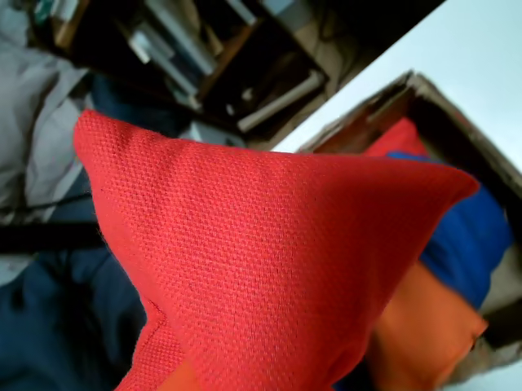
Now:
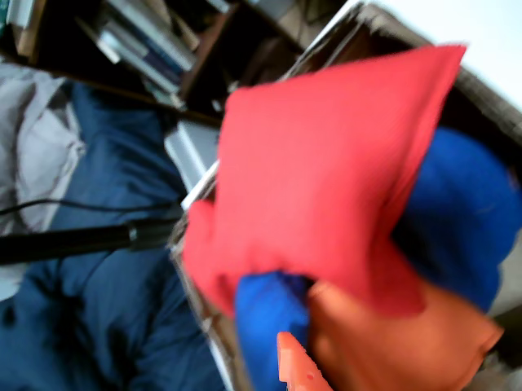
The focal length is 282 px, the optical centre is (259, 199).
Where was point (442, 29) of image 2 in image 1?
[464, 95]
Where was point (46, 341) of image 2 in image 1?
[56, 325]
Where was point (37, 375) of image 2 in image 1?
[43, 357]
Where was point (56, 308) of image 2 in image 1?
[67, 293]
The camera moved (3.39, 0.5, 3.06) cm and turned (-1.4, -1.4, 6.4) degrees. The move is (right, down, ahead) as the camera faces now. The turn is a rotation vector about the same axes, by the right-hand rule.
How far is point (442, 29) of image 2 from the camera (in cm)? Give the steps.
In image 1: (464, 95)
Lens distortion: small
Corrected for the turn = (464, 95) rotated by (1.4, 1.4, -6.4) degrees = (463, 62)
Parallax in y = 62 - 29 = 33 px
Pixels from centre = 62 - 199 = -137 px
Depth = (focal length * move down - pixels from centre * move ahead) / parallax = (282 * 0.5 - (-137) * 3.06) / 33 = (141 - (-419.22)) / 33 = 560.22 / 33 = 17.0 cm
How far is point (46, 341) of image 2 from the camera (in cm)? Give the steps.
In image 1: (56, 325)
Lens distortion: small
Corrected for the turn = (56, 325) rotated by (1.4, 1.4, -6.4) degrees = (83, 336)
Parallax in x = 83 - 46 = 37 px
Pixels from centre = 83 - 259 = -176 px
Depth = (focal length * move right - pixels from centre * move ahead) / parallax = (282 * 3.39 - (-176) * 3.06) / 37 = (955.98 - (-538.56)) / 37 = 1494.54 / 37 = 40.4 cm
